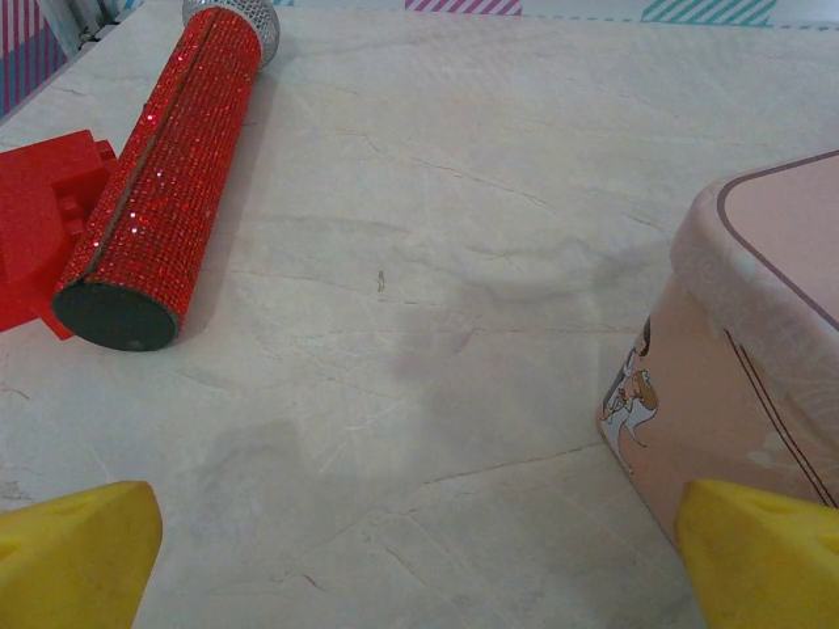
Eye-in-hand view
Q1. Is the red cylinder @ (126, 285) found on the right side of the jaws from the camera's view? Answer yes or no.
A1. No

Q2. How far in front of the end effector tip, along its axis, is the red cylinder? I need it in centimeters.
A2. About 7.7 centimeters

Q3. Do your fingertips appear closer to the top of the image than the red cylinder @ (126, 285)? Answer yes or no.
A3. No

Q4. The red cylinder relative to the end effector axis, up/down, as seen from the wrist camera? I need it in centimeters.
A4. Up by 1.2 centimeters

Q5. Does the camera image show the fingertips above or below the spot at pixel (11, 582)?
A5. Above

